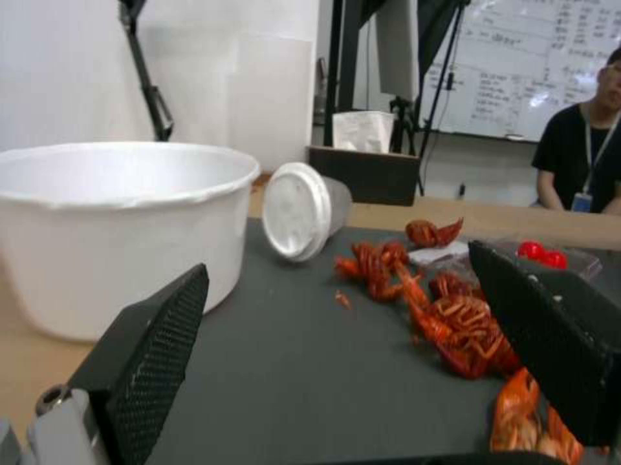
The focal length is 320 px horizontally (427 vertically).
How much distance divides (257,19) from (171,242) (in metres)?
0.54

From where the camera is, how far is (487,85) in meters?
2.38

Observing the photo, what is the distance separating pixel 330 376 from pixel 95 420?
0.18 meters

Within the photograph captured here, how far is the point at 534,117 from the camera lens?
96.12 inches

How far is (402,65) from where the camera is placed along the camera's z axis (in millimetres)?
1232

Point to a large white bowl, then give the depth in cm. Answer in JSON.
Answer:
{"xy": [109, 219], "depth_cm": 19.8}

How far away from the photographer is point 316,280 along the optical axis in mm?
350

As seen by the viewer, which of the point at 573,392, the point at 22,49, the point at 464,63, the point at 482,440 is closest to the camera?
the point at 573,392

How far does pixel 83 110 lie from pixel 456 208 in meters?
0.83

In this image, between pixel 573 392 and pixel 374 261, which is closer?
pixel 573 392

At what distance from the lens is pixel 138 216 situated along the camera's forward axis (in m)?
0.20

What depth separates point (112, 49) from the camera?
65.9 cm

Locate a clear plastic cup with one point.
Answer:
(300,210)

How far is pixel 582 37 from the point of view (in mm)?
2324

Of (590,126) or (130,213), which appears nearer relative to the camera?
(130,213)

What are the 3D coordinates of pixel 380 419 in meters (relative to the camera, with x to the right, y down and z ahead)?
(0.046, 0.091, 0.205)

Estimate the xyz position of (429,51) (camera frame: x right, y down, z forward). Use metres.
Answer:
(0.463, -0.534, 1.213)

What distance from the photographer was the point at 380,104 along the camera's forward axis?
2.62m

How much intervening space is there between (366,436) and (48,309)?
237 mm
